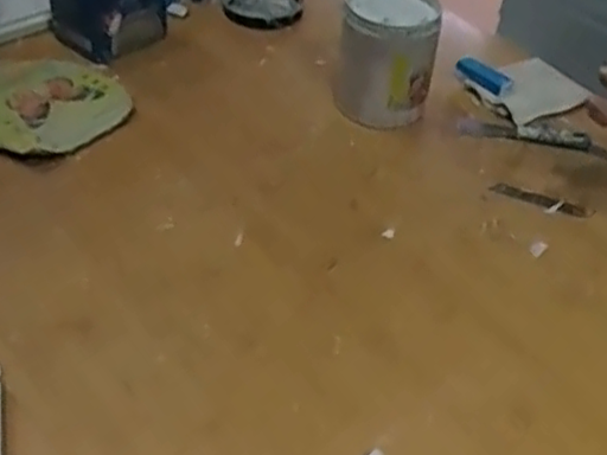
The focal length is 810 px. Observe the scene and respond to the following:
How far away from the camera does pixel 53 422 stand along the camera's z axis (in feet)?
1.864

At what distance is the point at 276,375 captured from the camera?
0.603 meters

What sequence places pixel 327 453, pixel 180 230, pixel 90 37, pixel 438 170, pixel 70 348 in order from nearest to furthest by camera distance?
pixel 327 453 → pixel 70 348 → pixel 180 230 → pixel 438 170 → pixel 90 37

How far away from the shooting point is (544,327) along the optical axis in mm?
645

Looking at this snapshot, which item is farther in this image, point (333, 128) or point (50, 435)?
point (333, 128)

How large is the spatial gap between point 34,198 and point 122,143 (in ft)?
0.341

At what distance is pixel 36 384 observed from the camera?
1.944ft

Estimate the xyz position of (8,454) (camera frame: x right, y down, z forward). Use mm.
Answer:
(-195, 151, 543)

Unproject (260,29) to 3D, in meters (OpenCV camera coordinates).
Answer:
(-0.051, -0.237, 0.976)

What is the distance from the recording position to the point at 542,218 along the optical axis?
0.756m

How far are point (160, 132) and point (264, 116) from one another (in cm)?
10.9

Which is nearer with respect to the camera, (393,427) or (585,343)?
(393,427)

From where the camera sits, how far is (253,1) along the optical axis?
1019mm

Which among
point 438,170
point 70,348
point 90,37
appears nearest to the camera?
point 70,348

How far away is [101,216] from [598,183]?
482 millimetres

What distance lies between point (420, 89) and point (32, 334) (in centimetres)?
44.1

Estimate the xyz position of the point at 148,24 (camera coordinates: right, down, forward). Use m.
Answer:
(-0.172, -0.226, 0.920)

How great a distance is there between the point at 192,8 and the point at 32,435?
612 mm

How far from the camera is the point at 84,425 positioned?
0.567 meters

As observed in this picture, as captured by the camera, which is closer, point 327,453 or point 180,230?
point 327,453

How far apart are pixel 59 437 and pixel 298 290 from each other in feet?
0.698

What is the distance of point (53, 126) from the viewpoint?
0.814 metres

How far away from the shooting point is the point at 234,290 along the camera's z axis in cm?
66.2
